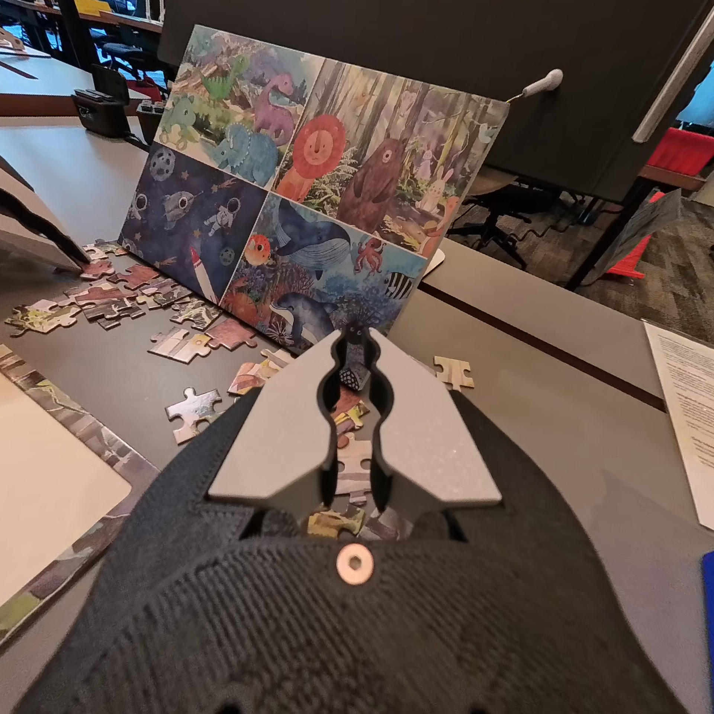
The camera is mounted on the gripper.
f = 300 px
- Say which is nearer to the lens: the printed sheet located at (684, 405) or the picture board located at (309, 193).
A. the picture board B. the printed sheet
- A. the picture board
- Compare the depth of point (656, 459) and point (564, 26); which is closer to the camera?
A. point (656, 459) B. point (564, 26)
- B. point (564, 26)
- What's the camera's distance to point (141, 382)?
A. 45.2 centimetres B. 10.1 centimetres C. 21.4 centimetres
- C. 21.4 centimetres
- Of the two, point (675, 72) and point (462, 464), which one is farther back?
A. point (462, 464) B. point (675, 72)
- B. point (675, 72)
